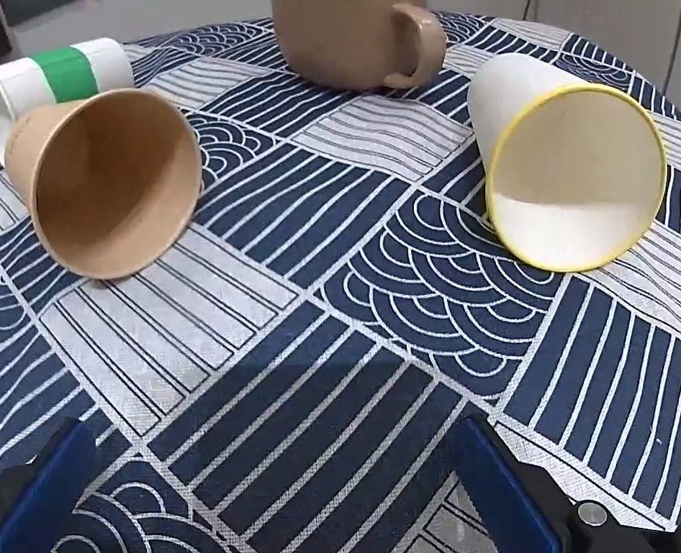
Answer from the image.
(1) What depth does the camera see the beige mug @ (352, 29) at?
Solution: 21.5 centimeters, roughly.
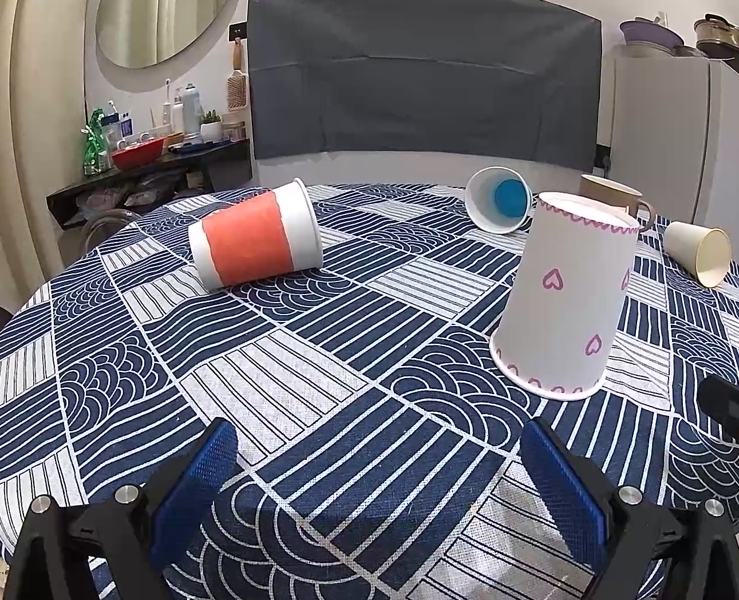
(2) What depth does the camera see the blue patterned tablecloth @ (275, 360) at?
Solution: 18.5 centimeters, roughly.
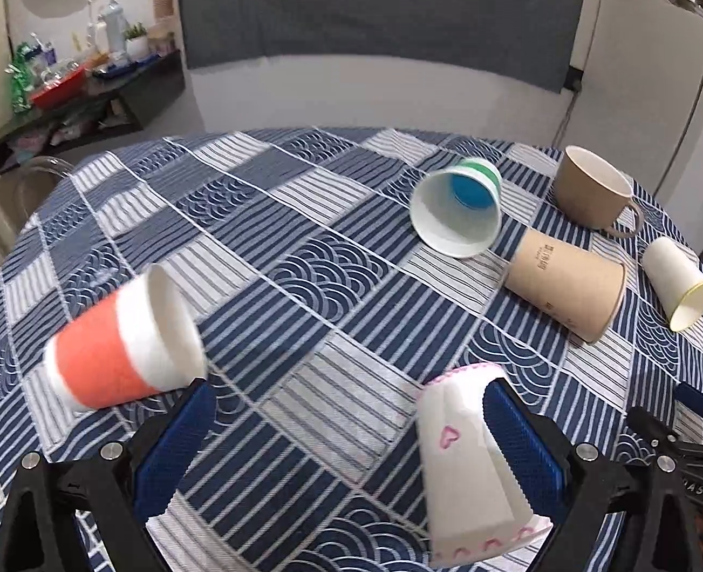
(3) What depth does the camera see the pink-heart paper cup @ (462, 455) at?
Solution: 12.3 centimeters, roughly.
